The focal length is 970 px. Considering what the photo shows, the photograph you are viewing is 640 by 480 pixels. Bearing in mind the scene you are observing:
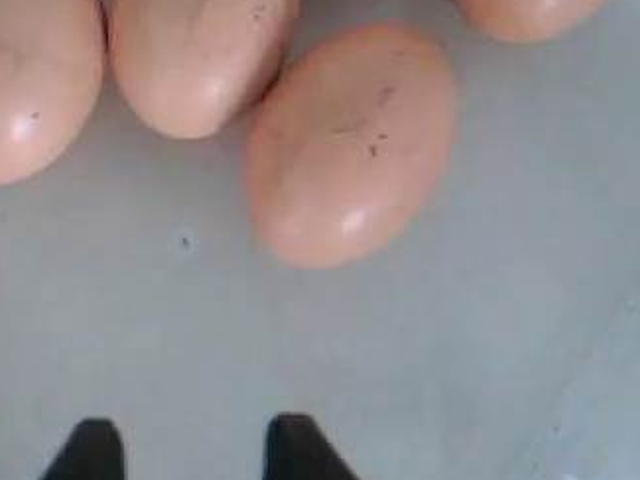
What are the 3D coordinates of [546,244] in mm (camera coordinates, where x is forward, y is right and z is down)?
(258, 57, 1)

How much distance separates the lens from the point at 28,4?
7.98 inches

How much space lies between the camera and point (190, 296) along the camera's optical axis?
0.246m

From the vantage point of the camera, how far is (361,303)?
25.1 cm

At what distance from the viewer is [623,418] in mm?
259

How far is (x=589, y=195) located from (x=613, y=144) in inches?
0.57

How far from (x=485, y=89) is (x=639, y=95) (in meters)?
0.039

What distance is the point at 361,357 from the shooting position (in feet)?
0.821

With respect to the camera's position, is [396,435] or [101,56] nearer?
[101,56]

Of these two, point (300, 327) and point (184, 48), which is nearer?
point (184, 48)

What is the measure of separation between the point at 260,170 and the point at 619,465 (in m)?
0.123

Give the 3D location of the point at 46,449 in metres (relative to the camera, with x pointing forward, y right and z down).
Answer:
(0.239, -0.069, 0.053)

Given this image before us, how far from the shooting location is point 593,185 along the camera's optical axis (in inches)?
10.23

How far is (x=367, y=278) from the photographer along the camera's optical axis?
25.1 cm

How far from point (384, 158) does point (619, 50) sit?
89mm

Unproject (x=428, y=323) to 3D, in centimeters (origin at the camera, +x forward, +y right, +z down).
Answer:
(25.3, 2.7, 2.1)

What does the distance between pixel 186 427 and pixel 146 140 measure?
0.074m

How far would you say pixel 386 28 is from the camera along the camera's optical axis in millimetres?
214

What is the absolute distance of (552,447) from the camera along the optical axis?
25.6cm

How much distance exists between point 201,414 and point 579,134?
12.0cm
